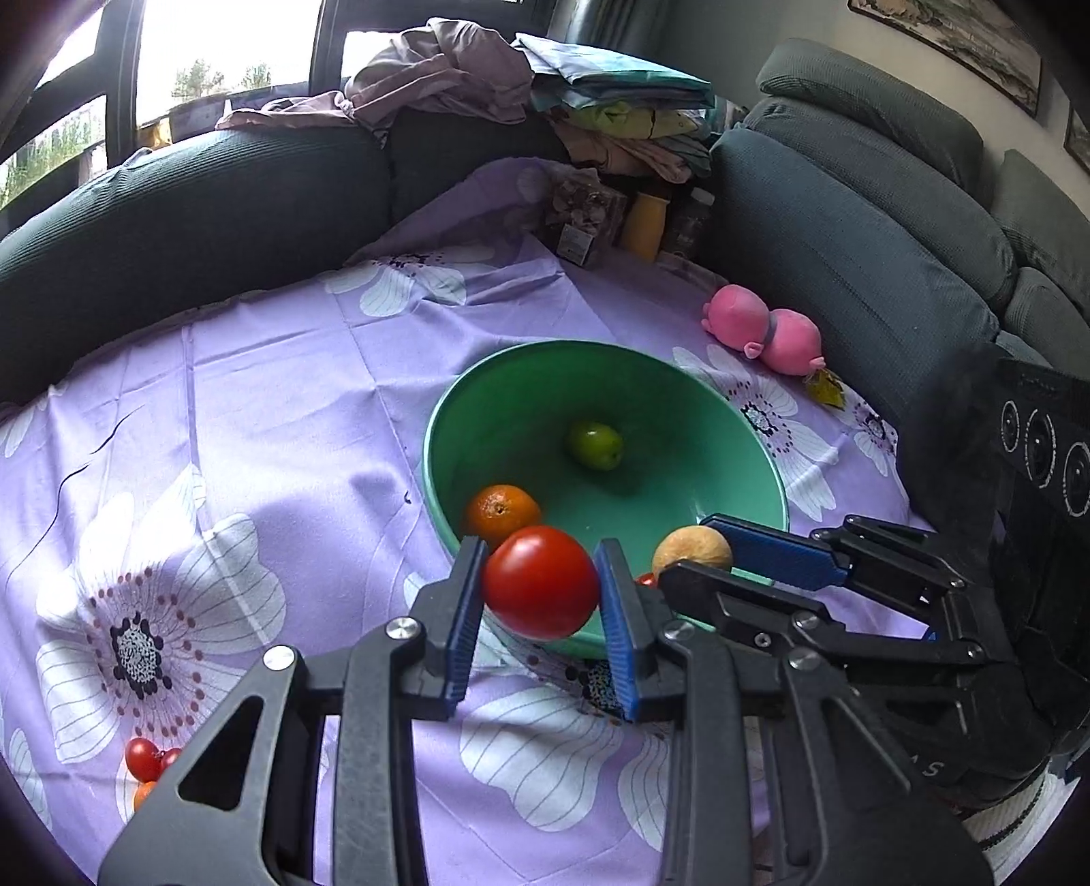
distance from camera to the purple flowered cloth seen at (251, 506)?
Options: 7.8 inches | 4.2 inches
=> 7.8 inches
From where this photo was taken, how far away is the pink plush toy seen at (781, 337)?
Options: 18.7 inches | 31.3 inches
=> 18.7 inches
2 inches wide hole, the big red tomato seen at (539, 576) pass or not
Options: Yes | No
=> Yes
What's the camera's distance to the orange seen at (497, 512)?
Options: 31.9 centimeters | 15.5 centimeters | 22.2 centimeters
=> 22.2 centimeters
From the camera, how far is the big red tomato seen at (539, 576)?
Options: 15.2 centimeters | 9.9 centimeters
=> 9.9 centimeters
